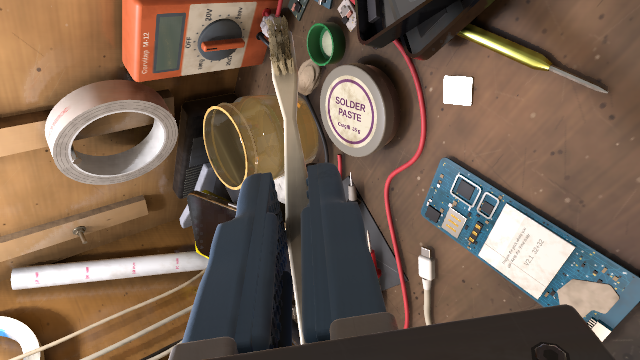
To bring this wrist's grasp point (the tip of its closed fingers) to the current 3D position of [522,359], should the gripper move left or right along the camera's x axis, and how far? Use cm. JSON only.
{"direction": "right", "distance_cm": 3.6}

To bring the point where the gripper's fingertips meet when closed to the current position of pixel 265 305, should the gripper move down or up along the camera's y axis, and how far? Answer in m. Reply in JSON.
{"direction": "down", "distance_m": 0.019}

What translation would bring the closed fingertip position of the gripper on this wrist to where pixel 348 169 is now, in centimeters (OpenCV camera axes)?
(3.0, -1.6, 15.9)

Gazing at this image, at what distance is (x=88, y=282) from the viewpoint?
1.424ft

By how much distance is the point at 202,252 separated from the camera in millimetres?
434

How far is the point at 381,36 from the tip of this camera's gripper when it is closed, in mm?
113

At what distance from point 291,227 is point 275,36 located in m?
0.084

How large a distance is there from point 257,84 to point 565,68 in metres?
0.251

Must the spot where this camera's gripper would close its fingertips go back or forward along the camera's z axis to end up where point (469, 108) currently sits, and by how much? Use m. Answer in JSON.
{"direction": "forward", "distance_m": 0.071}

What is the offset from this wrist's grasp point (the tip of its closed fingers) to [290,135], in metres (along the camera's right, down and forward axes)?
(-0.003, -0.026, 0.015)

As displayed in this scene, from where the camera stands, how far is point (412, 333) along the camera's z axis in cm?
6.4

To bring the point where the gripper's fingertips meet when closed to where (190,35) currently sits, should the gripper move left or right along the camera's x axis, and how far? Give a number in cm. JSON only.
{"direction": "left", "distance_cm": 8.0}

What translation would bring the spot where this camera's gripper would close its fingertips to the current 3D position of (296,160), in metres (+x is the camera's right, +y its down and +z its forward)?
(-0.001, -0.016, 0.011)

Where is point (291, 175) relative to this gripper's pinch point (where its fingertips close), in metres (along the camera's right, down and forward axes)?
(-0.002, -0.010, 0.009)

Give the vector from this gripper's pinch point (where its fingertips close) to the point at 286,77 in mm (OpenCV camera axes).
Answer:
(-6, -51, 24)

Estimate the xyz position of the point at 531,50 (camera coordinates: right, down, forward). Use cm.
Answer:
(9.5, -5.8, 18.9)

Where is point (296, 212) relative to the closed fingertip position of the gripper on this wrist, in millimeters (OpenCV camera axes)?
(0, 4, 4)

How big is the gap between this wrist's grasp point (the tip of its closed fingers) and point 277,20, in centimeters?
7.9

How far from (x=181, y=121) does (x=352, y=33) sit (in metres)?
0.188

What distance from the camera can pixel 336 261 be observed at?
96mm
